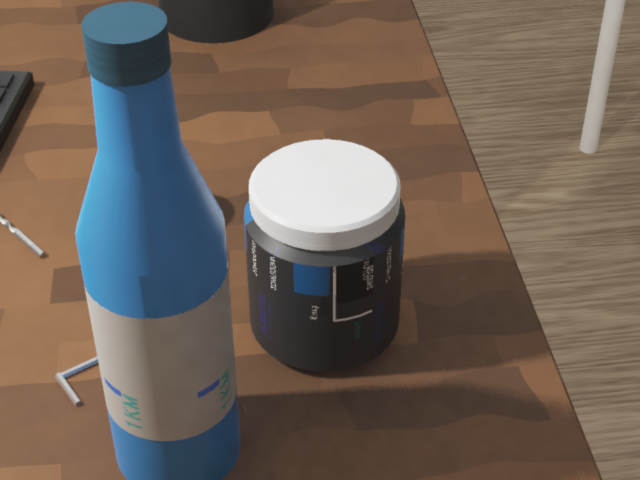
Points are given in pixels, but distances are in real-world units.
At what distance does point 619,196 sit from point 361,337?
4.195ft

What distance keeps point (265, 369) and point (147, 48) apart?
23.8 cm

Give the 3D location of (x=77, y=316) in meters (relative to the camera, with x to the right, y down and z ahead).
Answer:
(-0.132, 0.042, 0.615)

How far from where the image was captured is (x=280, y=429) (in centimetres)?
55.4

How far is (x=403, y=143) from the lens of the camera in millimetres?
739

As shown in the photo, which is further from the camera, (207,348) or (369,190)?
(369,190)

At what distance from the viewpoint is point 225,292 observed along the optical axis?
0.471 m

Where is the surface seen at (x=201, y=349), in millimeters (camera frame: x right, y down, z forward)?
(-49, 46, 470)

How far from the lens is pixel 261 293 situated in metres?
0.561

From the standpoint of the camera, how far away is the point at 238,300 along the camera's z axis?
624 millimetres

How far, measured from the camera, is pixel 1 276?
64.0cm

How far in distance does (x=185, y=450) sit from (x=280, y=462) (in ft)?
0.182

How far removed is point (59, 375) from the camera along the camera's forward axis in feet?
1.894

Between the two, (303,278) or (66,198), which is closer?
(303,278)

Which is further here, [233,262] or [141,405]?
[233,262]

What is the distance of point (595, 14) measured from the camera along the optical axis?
2.199 metres

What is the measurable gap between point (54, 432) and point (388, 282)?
18.0 cm

